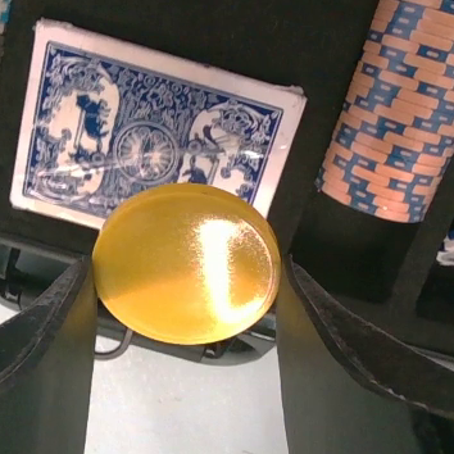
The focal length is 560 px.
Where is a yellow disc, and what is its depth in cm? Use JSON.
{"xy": [187, 252], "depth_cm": 14.4}
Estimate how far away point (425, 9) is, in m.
0.16
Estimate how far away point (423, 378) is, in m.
0.07
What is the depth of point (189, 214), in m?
0.14
